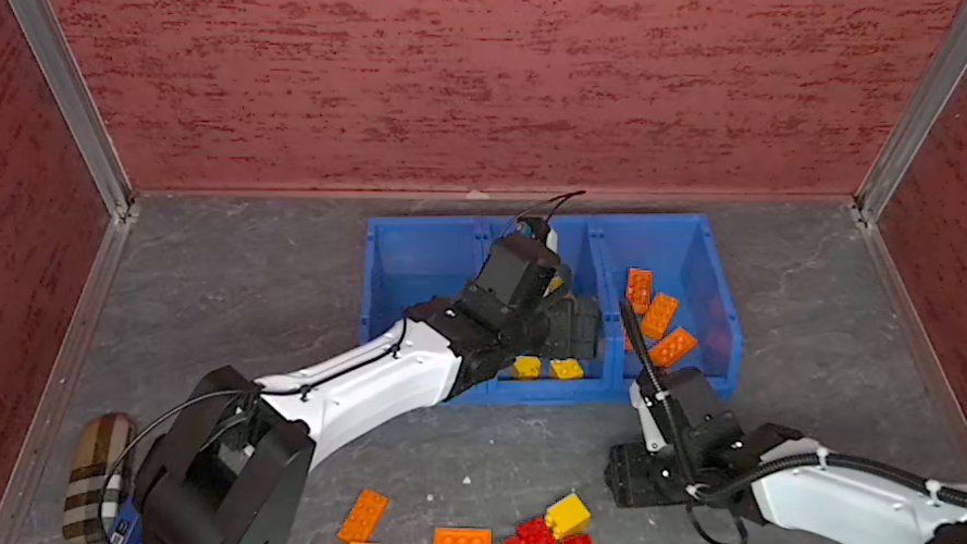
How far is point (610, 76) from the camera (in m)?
1.084
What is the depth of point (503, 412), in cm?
100.4
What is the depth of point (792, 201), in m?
1.242
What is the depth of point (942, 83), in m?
1.067
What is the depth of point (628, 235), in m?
1.072
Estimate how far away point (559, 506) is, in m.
0.898
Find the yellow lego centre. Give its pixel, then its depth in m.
(567, 517), 0.891 m
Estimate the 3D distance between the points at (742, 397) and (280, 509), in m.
0.709
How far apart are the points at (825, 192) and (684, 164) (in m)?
0.245
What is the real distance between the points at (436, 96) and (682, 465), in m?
0.636
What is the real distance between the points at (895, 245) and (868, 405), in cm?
34.5
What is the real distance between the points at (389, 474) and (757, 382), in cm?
49.4
